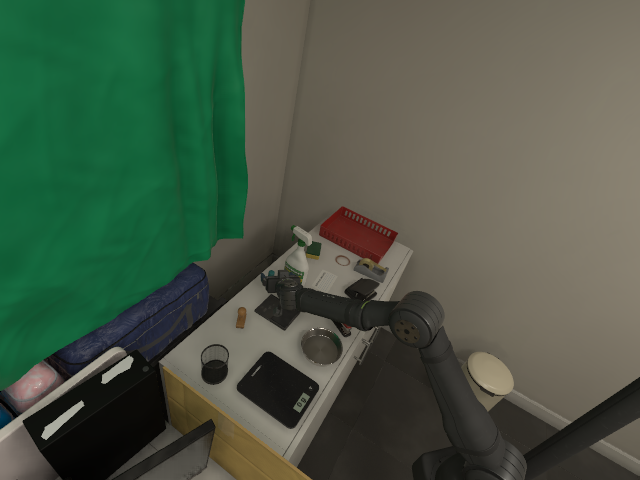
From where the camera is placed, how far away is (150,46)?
2.088ft

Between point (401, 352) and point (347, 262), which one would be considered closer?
point (347, 262)

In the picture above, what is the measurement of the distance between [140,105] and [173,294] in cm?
55.2

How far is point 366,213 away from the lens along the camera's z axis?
2.037 m

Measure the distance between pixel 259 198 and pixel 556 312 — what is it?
173.6 centimetres

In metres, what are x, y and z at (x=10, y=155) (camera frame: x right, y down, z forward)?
(-0.479, -0.131, 0.525)

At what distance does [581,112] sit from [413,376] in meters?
1.645

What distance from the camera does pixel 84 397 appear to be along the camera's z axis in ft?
2.332

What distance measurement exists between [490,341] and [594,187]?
1031mm

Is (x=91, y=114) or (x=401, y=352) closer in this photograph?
(x=91, y=114)

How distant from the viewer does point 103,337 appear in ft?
2.817

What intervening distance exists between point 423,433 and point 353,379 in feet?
1.533

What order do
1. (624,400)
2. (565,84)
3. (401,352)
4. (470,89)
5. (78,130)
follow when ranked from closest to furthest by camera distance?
(78,130), (624,400), (565,84), (470,89), (401,352)

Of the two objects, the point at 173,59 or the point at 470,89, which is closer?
the point at 173,59

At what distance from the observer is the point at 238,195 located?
1.091 meters

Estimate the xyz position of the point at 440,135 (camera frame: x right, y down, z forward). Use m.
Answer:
(0.577, -0.500, 1.625)

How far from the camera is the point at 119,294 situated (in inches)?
34.41

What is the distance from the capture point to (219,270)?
2053 millimetres

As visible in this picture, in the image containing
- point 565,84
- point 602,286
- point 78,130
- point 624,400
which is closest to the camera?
point 78,130

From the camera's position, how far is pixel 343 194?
2.055 meters

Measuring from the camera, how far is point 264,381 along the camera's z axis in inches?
42.38

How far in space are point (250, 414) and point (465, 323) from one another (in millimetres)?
1506

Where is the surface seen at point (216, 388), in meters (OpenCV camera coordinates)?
(-0.319, 0.458, 1.048)
